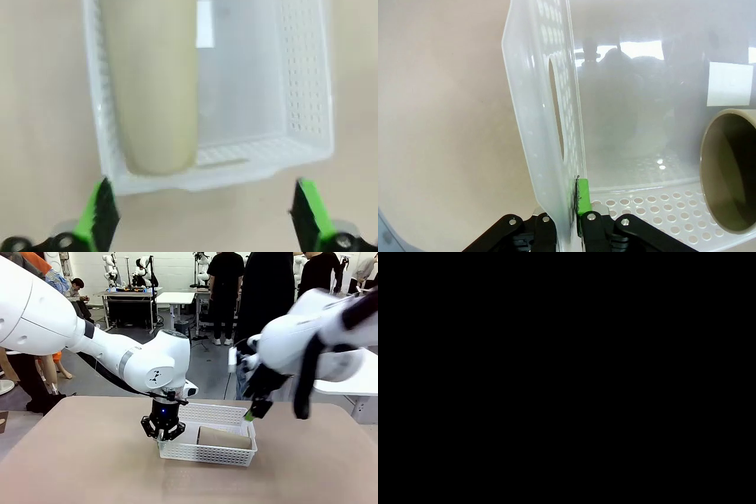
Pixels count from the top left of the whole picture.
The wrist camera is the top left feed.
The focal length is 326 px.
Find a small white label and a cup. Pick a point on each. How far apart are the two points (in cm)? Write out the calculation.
Small white label: pixel (206, 22), depth: about 34.3 cm
Cup: pixel (152, 75), depth: about 24.8 cm
Offset in the image plane: about 7.4 cm
Depth offset = 34.3 - 24.8 = 9.5 cm
Distance = sqrt(offset in the image plane^2 + depth offset^2) = sqrt(7.4^2 + 9.5^2) = 12.0 cm
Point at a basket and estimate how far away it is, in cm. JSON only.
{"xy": [309, 27], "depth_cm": 30.9}
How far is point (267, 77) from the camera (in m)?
0.36
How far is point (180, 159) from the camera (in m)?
0.27
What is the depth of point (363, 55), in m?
0.39
